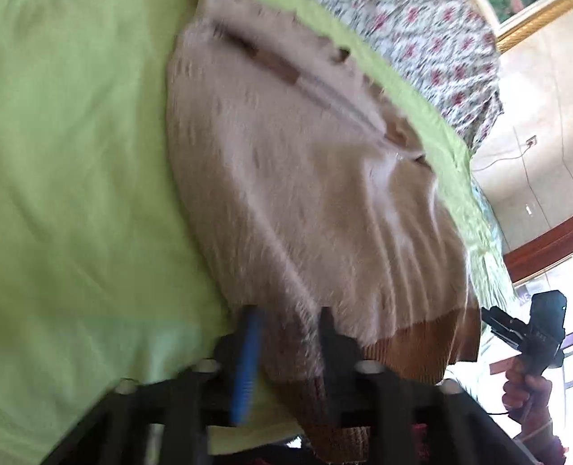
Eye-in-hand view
> What's the camera depth reading for pixel [449, 56]?
62.2 centimeters.
> Please give distance of pixel [394, 301] from pixel [449, 56].
84.4 centimeters.
> Along the viewing direction, how far away is pixel [500, 167]?
134.1 centimeters.
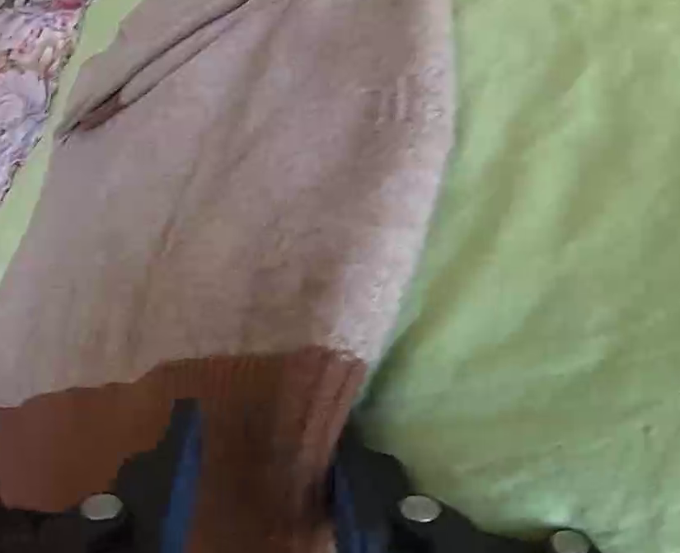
> What's the camera depth reading for pixel [631, 224]?
8.6 centimeters.
> Please give distance of pixel [10, 32] from pixel [433, 33].
91.5 centimeters.
> Along the viewing direction, how far away is pixel [10, 32]?
70.7 centimeters.
